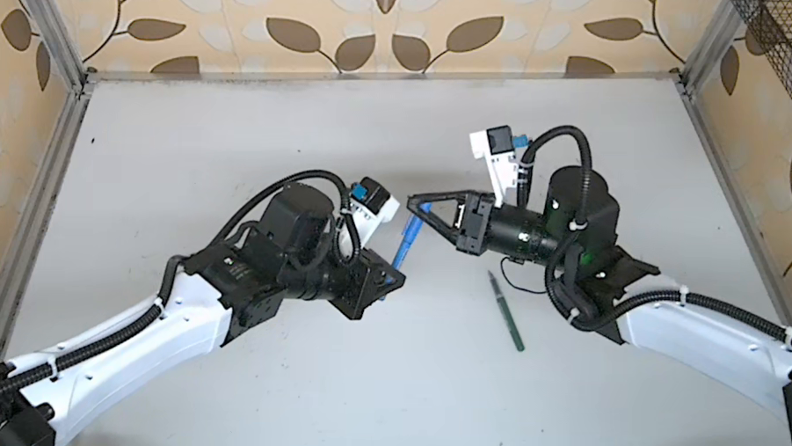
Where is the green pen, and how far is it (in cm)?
(509, 323), 91.4 cm
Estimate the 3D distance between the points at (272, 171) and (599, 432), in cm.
55.2
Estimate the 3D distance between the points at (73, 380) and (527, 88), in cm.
97.6
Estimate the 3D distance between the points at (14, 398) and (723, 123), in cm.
121.2
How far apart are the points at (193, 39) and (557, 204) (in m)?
0.774
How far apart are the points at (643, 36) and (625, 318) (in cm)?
73.7
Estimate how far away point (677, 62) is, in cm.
123.7
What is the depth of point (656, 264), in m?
0.639
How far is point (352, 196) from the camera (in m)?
0.716
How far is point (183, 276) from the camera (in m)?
0.579
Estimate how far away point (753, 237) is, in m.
1.054
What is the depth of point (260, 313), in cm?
61.0
